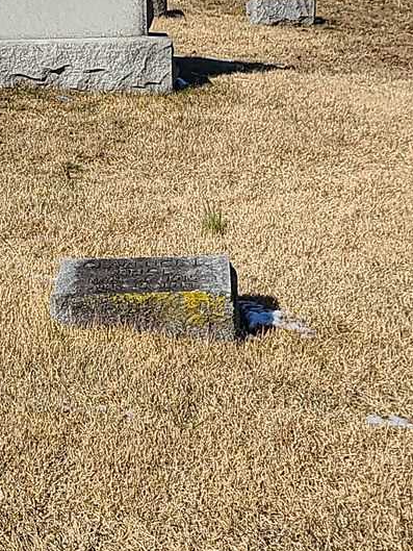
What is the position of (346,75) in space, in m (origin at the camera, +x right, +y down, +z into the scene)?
(1.59, -2.28, 10.08)

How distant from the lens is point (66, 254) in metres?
4.84

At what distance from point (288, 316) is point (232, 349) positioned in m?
0.55

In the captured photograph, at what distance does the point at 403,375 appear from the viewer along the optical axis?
11.5 feet

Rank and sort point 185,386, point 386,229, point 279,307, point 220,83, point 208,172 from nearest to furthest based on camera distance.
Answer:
point 185,386 < point 279,307 < point 386,229 < point 208,172 < point 220,83

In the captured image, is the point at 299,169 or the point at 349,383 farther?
the point at 299,169

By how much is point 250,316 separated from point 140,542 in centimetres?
181

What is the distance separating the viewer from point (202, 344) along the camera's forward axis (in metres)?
3.66

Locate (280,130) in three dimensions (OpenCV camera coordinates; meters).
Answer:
(0.64, -1.27, 7.72)

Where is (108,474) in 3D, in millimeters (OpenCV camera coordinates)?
(-311, 633, 2713)

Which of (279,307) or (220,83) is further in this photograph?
(220,83)

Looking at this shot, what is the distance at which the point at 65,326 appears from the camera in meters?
3.77

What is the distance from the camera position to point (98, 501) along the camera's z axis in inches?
101

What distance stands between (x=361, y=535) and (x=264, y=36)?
33.4 feet

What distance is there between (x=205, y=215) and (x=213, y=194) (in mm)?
550

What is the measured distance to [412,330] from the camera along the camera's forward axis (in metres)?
3.95

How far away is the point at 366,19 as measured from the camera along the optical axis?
1350 cm

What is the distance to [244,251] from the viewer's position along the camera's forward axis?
4983 mm

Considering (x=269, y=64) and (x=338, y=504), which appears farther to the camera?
(x=269, y=64)

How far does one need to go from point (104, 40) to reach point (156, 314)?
214 inches

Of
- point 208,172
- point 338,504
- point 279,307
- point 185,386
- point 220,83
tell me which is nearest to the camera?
point 338,504

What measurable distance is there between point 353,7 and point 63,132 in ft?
27.5

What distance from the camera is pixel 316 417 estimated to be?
3.13 metres
